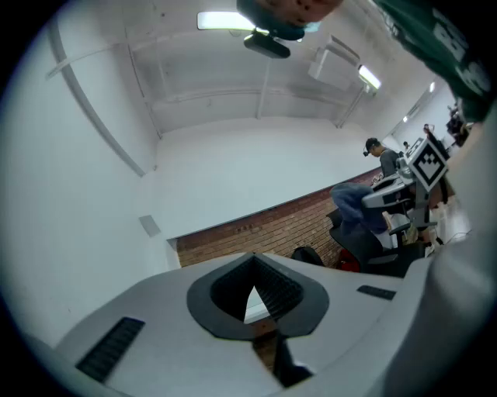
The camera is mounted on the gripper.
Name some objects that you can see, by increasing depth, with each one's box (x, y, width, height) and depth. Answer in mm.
black backpack: [290, 247, 35, 20], 999 mm
red bag: [339, 249, 21, 23], 1077 mm

